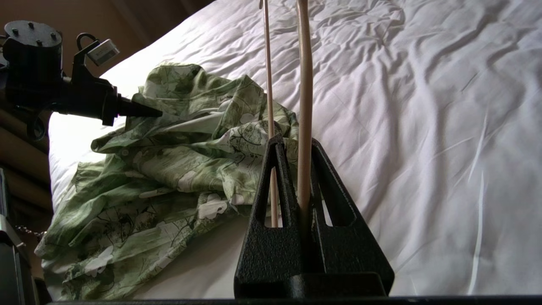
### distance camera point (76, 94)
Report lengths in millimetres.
About 413 mm.

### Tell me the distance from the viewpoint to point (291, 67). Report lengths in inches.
About 22.6 in.

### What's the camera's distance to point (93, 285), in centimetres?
About 39.1 cm.

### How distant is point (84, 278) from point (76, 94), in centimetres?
About 28.1 cm.

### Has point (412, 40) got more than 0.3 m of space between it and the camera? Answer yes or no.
Yes.

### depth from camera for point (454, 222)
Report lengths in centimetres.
About 29.8 cm.

